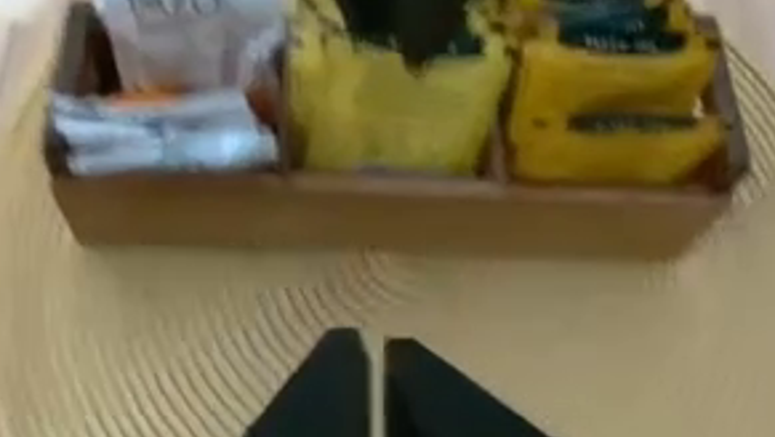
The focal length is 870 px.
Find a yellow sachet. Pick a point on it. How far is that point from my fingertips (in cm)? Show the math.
Where the fingertips would meet: at (385, 372), depth ~ 11.0 cm
Yellow sachet: at (603, 150), depth ~ 29.3 cm
Forward = object depth - fingertip depth = 29.3 - 11.0 = 18.3 cm
Right of the fingertips ~ 9.1 cm
Down from the fingertips ~ -4.3 cm
Straight-line distance = sqrt(forward**2 + right**2 + down**2) = sqrt(18.3**2 + 9.1**2 + (-4.3)**2) = 20.9 cm
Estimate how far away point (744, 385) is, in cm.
32.1
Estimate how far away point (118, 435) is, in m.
0.31
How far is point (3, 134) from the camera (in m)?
0.37
